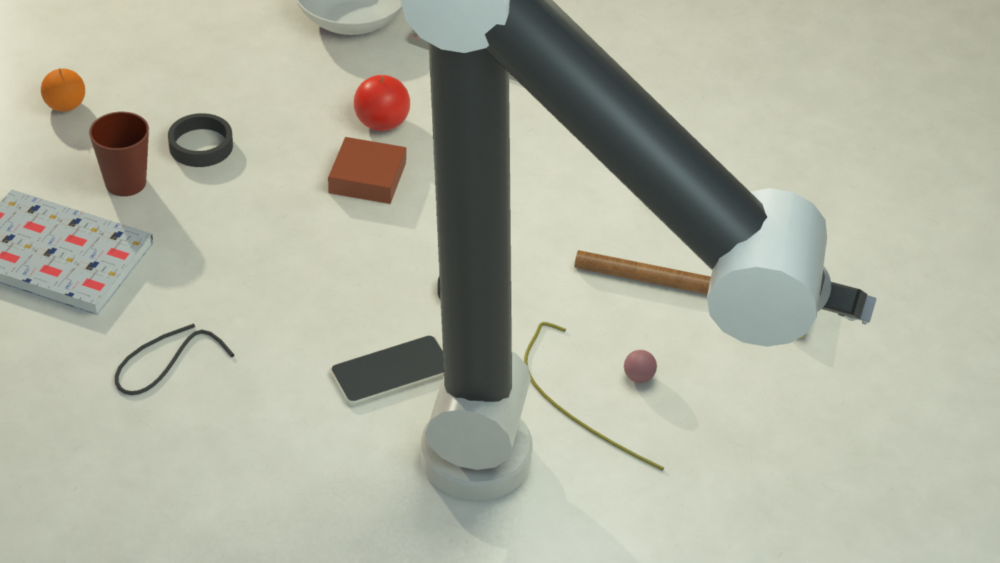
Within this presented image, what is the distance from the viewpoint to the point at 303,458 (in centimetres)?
233.7

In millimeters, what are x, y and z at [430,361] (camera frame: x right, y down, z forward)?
(-90, 104, 2450)

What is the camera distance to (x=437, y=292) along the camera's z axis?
2.552 meters

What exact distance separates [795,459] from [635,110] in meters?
0.724

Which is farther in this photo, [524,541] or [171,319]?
[171,319]

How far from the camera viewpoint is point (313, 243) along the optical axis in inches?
102.77

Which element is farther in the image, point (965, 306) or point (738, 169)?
point (738, 169)

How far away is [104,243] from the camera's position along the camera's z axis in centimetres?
256.5

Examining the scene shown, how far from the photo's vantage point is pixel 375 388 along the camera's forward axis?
7.919 feet

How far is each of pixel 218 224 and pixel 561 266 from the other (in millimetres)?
478

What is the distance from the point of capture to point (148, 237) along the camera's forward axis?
257.6 cm

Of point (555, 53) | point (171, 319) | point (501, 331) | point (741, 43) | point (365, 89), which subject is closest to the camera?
point (555, 53)

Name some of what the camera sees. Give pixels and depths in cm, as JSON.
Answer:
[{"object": "cup", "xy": [121, 151], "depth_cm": 258.9}, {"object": "phone", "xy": [389, 370], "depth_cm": 243.7}]

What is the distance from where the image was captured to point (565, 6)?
3022 millimetres

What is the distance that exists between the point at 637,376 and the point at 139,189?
0.764 m

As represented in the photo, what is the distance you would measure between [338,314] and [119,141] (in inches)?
16.86

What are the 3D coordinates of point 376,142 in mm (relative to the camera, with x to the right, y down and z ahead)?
(-176, -199, 2719)

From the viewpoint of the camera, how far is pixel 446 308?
2.133 m
